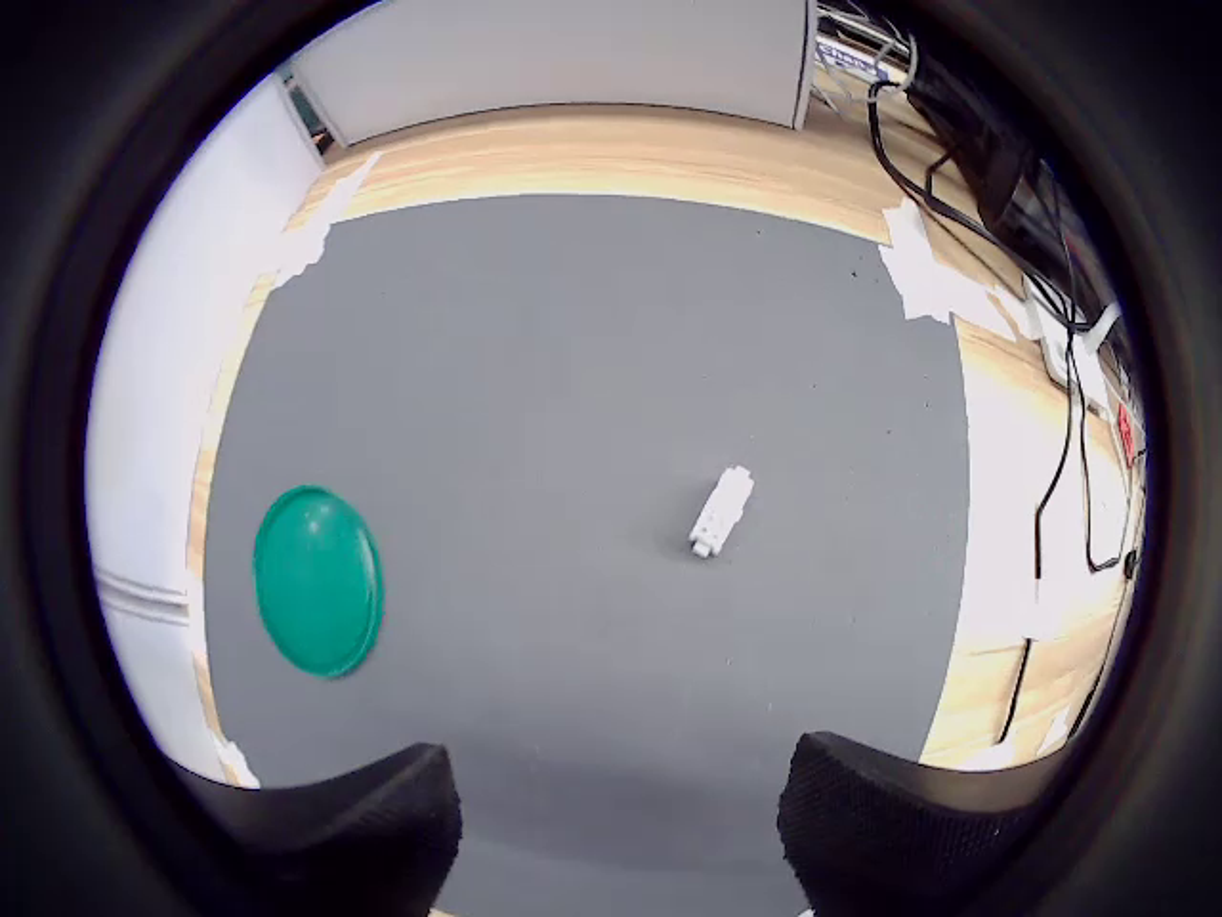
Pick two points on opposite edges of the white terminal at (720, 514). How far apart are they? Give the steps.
Actual size ≈ 3.2 cm
Opposite edges: (699, 556), (745, 468)
Size in pixels = √((745 - 699)² + (556 - 468)²) = 99 px
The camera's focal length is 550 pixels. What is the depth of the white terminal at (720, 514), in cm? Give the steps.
Depth = focal length · actual size / size in pixels = 550 · 3.2 / 99 = 17.8 cm
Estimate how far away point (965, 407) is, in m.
0.190
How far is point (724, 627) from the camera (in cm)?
18.2
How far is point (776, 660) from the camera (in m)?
0.177
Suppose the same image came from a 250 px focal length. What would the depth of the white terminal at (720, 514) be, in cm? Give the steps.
Depth = focal length · actual size / size in pixels = 250 · 3.2 / 99 = 8.1 cm
